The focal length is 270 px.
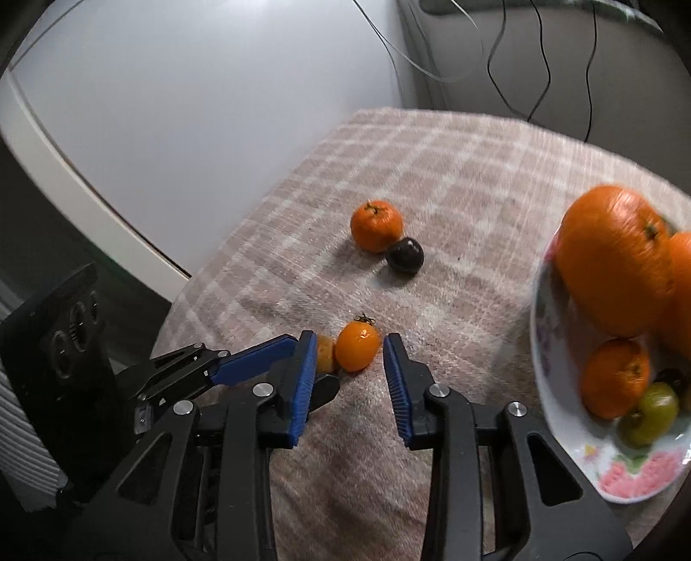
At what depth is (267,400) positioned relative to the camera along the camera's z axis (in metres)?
0.072

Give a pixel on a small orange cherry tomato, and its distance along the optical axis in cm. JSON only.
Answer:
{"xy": [356, 348], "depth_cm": 14.0}

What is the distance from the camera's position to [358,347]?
14.0 centimetres

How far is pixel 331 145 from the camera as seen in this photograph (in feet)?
1.042

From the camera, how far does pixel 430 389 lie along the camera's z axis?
0.077 m

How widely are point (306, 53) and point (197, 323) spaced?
1.237 ft

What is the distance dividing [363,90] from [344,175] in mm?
243

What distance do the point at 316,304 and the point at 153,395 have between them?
12.7 cm

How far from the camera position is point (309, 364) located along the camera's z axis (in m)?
0.095

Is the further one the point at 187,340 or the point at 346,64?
the point at 346,64

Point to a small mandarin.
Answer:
(616, 376)

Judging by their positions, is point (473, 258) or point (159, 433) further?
point (473, 258)

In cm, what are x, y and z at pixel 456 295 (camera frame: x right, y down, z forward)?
(6.7, 1.4, 15.3)

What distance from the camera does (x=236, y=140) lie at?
10.92 inches

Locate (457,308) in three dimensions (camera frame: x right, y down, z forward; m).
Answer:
(0.066, 0.021, 0.148)

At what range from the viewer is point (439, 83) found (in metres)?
0.460

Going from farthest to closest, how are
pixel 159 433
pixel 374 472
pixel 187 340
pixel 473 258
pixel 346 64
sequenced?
pixel 346 64
pixel 187 340
pixel 473 258
pixel 374 472
pixel 159 433

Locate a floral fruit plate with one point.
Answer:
[562, 432]

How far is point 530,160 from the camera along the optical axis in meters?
0.184

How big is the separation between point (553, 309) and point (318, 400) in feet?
0.414
